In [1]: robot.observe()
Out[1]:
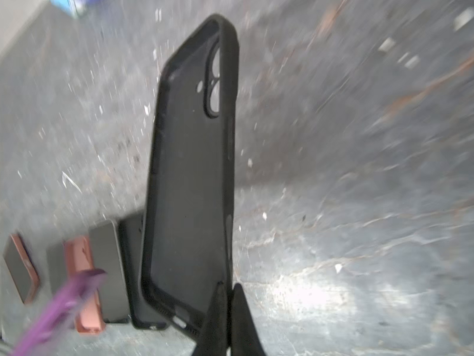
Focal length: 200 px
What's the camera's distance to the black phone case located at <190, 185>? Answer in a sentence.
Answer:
The black phone case located at <190, 185> has a depth from the camera of 11.6 cm.
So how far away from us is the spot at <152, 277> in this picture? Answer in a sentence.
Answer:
From where the picture was taken, the spot at <152, 277> is about 13.3 cm away.
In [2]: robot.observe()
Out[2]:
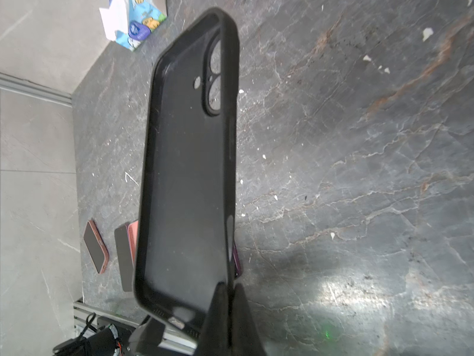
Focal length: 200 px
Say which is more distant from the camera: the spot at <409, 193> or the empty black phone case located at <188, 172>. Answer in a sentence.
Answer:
Between the spot at <409, 193> and the empty black phone case located at <188, 172>, the greater distance from the camera belongs to the spot at <409, 193>.
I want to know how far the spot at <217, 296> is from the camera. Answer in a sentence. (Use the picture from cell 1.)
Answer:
The distance between the lens and the spot at <217, 296> is 8.0 cm.
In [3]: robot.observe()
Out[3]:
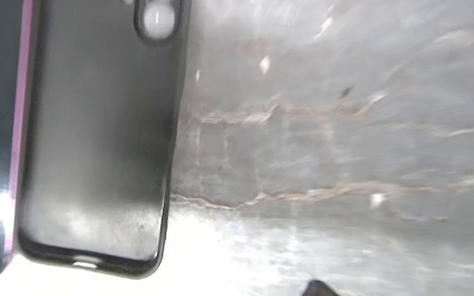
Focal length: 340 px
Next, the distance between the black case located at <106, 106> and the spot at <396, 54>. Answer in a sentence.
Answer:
The straight-line distance between the black case located at <106, 106> and the spot at <396, 54> is 13.8 cm.
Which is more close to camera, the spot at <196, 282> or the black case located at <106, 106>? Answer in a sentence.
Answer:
The spot at <196, 282> and the black case located at <106, 106> differ in depth, and the closer of them is the black case located at <106, 106>.
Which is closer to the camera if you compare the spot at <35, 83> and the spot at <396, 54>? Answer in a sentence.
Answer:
Between the spot at <35, 83> and the spot at <396, 54>, the lens is nearest to the spot at <35, 83>.
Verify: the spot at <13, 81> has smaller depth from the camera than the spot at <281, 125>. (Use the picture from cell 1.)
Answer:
No
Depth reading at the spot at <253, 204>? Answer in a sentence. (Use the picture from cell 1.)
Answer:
Looking through the camera, the spot at <253, 204> is about 22.0 cm away.
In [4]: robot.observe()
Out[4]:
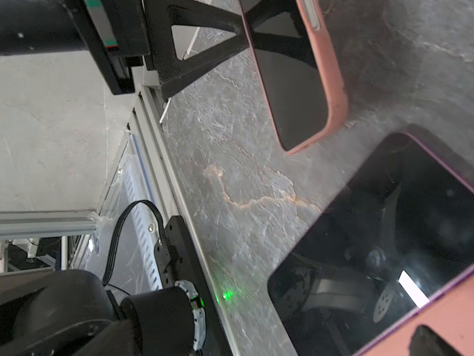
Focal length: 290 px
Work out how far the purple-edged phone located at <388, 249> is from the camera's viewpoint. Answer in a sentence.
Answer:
The depth of the purple-edged phone located at <388, 249> is 14.7 cm.
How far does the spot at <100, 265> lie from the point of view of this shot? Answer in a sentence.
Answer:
The spot at <100, 265> has a depth from the camera of 55.4 cm.
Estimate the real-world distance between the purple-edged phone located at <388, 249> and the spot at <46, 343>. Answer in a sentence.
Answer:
A straight line from the purple-edged phone located at <388, 249> to the spot at <46, 343> would be 20.8 cm long.
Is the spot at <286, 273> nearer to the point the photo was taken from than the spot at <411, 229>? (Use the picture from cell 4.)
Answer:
No
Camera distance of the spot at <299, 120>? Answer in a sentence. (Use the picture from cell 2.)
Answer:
The camera sees the spot at <299, 120> at a depth of 26.1 cm.
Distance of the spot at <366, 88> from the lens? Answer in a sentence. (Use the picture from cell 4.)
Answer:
The spot at <366, 88> appears at a camera distance of 16.8 cm.
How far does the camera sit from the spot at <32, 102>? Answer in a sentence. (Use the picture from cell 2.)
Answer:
Measured from the camera, the spot at <32, 102> is 70.3 cm away.
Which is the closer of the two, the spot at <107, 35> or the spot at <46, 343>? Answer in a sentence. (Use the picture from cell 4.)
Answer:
From the camera's viewpoint, the closer of the spot at <107, 35> and the spot at <46, 343> is the spot at <107, 35>.
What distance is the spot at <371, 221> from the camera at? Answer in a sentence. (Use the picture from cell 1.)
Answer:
Seen from the camera, the spot at <371, 221> lies at a depth of 17.8 cm.
